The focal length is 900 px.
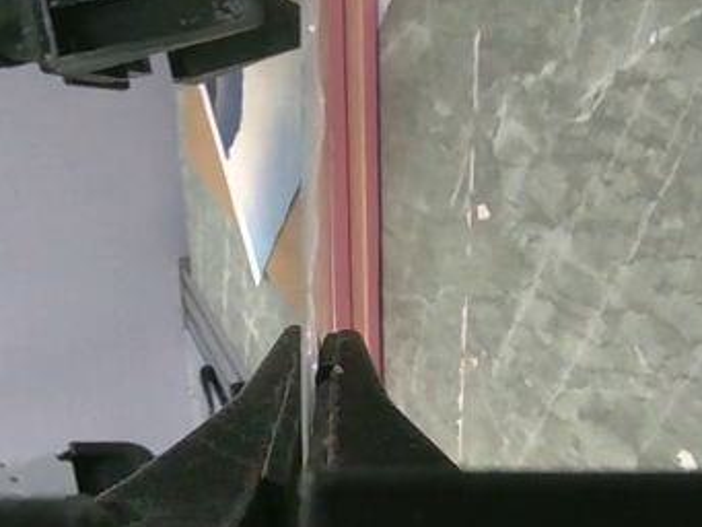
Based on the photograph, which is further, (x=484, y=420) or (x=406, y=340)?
(x=406, y=340)

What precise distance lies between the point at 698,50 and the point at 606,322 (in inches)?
3.37

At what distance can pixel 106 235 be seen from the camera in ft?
2.707

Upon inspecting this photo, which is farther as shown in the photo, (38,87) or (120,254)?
(120,254)

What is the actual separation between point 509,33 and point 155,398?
0.721m

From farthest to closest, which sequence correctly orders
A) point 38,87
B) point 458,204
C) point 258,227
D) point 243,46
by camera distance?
1. point 38,87
2. point 258,227
3. point 243,46
4. point 458,204

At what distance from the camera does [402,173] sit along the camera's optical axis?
0.369 m

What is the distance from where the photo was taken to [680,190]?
220 mm

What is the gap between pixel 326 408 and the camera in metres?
0.104

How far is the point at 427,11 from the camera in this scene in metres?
0.326

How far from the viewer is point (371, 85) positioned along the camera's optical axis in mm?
375

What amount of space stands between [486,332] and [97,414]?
2.160ft

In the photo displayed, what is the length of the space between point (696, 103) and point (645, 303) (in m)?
0.058

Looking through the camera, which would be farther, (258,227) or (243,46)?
(258,227)

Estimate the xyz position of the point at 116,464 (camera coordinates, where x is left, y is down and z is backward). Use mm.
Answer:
(154, 132, -594)

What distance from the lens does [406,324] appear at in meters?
0.393

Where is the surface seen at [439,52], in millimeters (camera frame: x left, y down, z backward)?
(-32, -77, -322)

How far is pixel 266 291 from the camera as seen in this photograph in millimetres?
603

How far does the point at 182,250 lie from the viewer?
862mm

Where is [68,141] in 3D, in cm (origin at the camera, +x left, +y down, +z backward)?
(24.5, -10.7, -77.5)

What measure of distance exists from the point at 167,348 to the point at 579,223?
694mm

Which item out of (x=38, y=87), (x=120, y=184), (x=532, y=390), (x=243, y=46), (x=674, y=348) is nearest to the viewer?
(x=674, y=348)

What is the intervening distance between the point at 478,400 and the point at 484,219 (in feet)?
0.242
